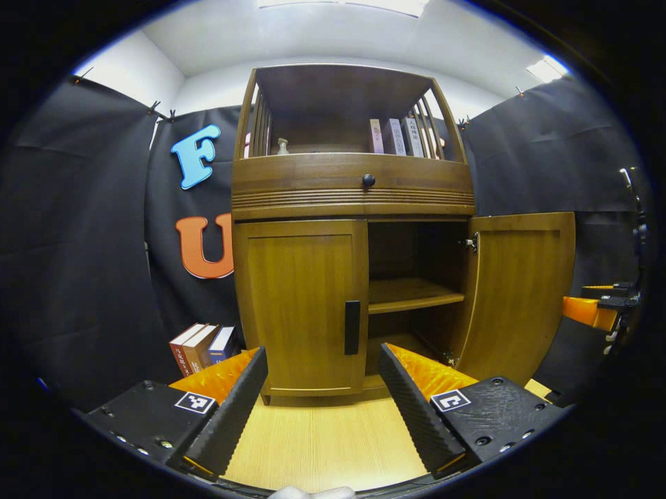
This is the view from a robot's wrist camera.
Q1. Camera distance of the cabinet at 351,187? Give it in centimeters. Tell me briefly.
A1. Its depth is about 41.4 cm.

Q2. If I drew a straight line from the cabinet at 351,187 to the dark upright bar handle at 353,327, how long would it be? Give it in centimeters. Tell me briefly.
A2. About 31.4 cm apart.

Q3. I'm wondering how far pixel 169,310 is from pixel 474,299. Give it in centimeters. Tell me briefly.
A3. Looks like 113.2 cm.

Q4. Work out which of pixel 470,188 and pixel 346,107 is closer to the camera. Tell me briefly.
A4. Pixel 470,188 is the nearer one.

